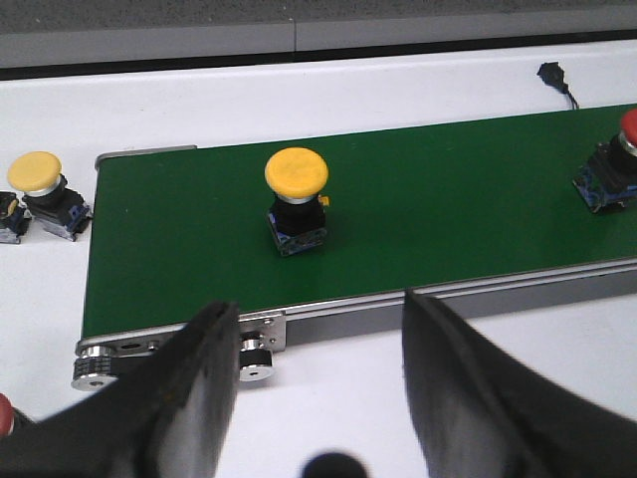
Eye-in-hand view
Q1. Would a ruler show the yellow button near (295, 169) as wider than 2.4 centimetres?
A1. Yep

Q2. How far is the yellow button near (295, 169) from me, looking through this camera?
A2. Somewhere near 28.7 centimetres.

